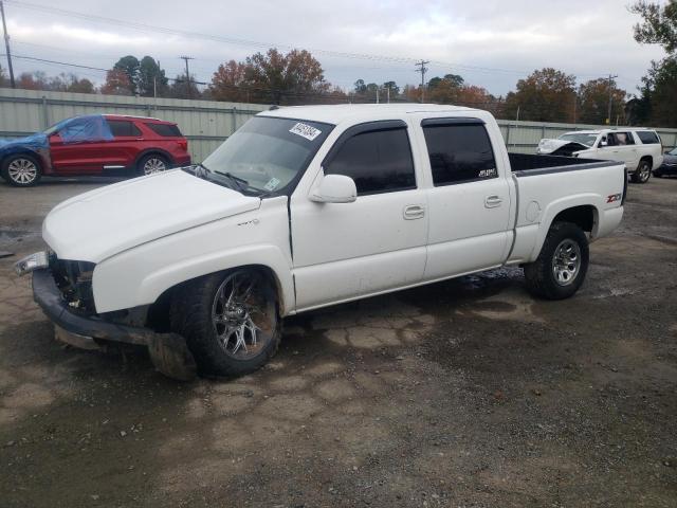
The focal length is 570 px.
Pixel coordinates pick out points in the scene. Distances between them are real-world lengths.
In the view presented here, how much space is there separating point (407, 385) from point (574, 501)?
1371 millimetres

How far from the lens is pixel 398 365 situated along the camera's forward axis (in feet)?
14.1

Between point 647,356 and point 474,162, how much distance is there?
7.00 feet

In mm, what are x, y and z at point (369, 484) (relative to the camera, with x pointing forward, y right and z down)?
(2914, 159, 1176)

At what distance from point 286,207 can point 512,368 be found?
6.84 feet

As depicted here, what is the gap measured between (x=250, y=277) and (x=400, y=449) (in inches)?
61.3

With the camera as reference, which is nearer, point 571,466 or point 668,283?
point 571,466

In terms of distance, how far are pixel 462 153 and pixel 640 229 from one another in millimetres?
6889

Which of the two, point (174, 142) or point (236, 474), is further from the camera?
point (174, 142)

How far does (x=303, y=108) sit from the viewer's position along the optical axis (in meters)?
5.14

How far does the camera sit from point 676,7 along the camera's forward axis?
98.6 ft

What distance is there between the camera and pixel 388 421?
3.51m

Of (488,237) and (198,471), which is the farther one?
(488,237)

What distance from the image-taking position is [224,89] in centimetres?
4991

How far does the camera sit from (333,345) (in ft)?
15.1

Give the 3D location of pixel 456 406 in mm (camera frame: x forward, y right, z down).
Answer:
(3717, 769, 996)

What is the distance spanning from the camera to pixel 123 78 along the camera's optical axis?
191ft

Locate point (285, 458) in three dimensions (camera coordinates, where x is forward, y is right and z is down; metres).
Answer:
(3.12, -0.29, 1.12)

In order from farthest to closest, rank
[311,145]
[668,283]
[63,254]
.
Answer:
[668,283] → [311,145] → [63,254]

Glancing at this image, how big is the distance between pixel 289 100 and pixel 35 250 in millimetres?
43295

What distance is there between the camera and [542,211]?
5449mm

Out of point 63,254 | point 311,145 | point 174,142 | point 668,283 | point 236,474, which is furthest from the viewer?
point 174,142

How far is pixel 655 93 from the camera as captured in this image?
49.2 m
